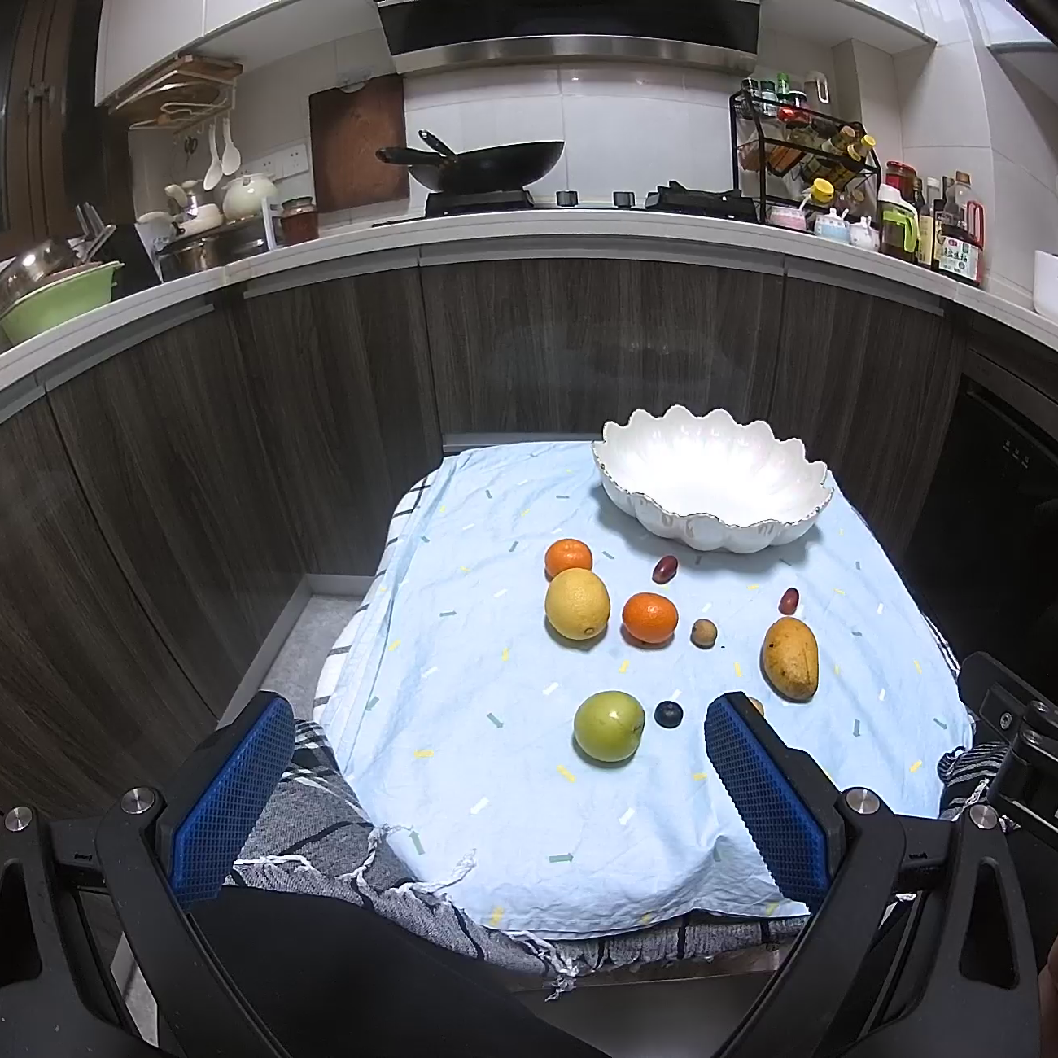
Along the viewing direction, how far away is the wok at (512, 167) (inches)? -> Around 29.5 inches.
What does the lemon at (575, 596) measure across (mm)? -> Around 52 millimetres.
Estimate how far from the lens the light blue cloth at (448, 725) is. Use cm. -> Around 34.9 centimetres.
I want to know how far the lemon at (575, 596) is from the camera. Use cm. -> Around 39.1 centimetres.
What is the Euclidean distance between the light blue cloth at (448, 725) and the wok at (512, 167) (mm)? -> Around 953 millimetres.
